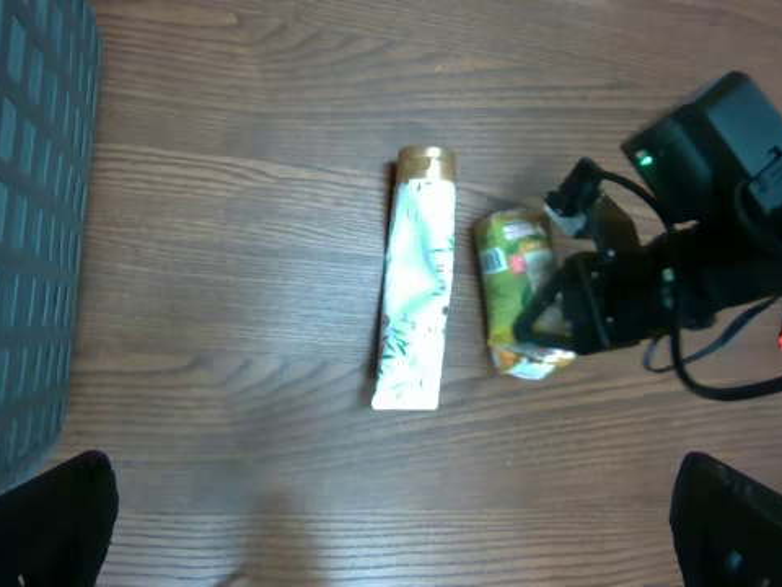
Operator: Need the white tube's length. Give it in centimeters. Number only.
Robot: 20.8
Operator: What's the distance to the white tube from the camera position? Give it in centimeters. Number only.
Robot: 41.9
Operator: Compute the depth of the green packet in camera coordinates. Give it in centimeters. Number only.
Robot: 41.8
